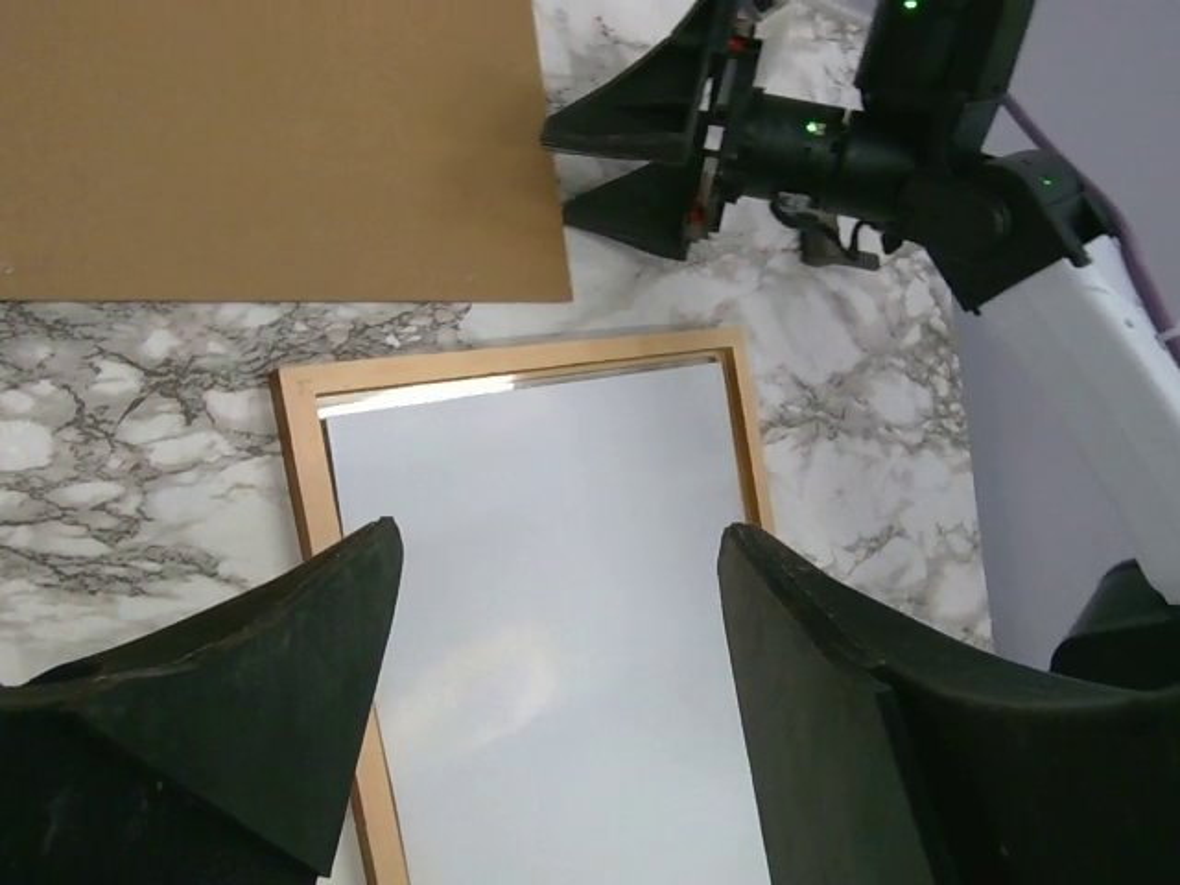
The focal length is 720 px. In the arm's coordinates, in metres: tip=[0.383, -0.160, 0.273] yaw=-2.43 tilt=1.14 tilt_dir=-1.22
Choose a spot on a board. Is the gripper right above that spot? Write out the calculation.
Board: at (257, 148)
Going straight down, the gripper lands at: (261, 548)
Offset right in the image ≈ -0.017 m
Offset up in the image ≈ 0.197 m
Image right, in the arm's axes = (cos(yaw), sin(yaw)) = (cos(-2.43), sin(-2.43)) = (-0.757, -0.653)
Image up, in the arm's axes = (-sin(yaw), cos(yaw)) = (0.653, -0.757)
Move = offset right × image right + offset up × image up = -0.017 × (-0.757, -0.653) + 0.197 × (0.653, -0.757) = (0.142, -0.138) m
Target = tip + move = (0.383, -0.160) + (0.142, -0.138) = (0.525, -0.298) m
Distance to move = √(0.142² + (-0.138)²) = 0.198 m
Lined up (within 0.02 m)? 0.198 ≥ 0.02, so no
